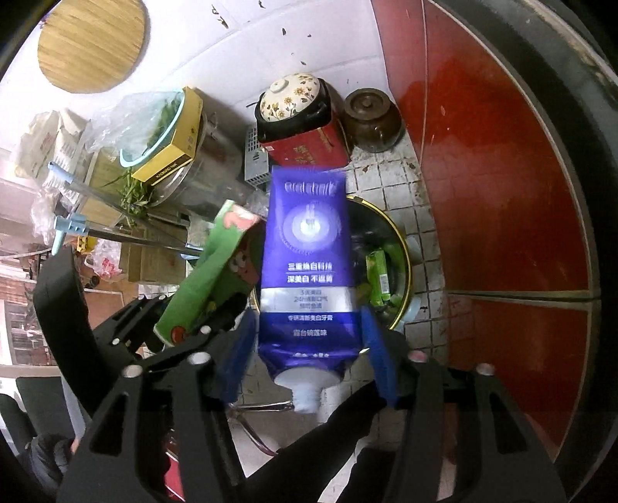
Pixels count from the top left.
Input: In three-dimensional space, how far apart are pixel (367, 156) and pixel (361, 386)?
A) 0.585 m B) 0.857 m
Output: B
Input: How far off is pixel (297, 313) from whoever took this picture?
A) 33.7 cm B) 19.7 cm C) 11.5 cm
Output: C
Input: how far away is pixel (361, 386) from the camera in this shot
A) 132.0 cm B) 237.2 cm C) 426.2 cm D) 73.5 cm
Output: D
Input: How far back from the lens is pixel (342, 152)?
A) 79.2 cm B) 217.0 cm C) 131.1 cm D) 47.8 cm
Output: A
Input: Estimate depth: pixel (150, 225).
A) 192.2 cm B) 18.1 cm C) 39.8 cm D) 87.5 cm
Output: D
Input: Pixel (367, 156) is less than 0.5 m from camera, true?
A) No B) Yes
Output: A
